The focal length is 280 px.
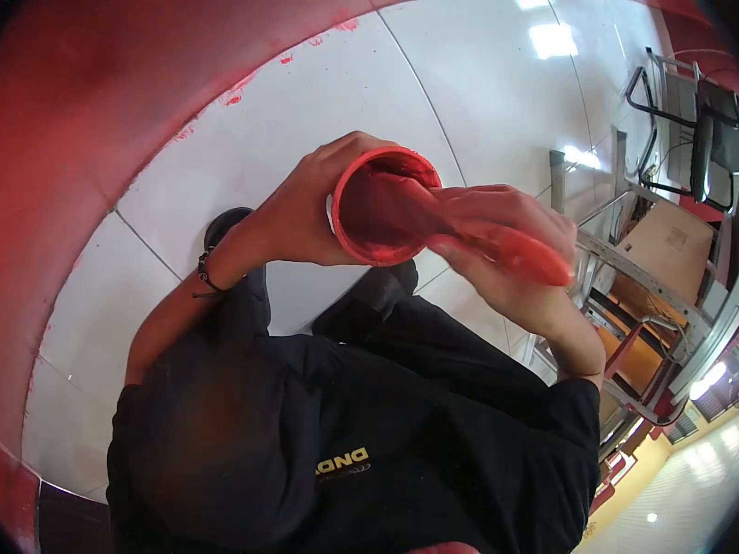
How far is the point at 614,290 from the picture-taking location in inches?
39.60

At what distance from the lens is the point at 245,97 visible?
36.2 centimetres

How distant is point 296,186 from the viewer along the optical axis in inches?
8.38

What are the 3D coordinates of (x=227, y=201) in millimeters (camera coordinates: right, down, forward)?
(-244, -132, 432)

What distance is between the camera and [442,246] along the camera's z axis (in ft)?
0.506

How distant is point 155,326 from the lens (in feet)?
0.762

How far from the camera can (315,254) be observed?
22.7 cm

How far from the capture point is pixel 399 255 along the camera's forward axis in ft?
0.734

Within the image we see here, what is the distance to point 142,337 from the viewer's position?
0.235 metres

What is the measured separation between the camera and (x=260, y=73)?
350 mm
